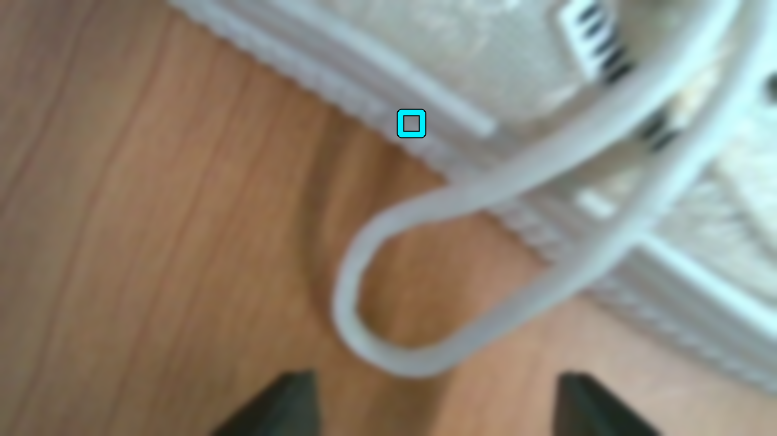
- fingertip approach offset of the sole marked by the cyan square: 2.7cm
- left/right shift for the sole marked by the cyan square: left by 0.5cm
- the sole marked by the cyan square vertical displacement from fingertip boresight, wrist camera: up by 4.3cm
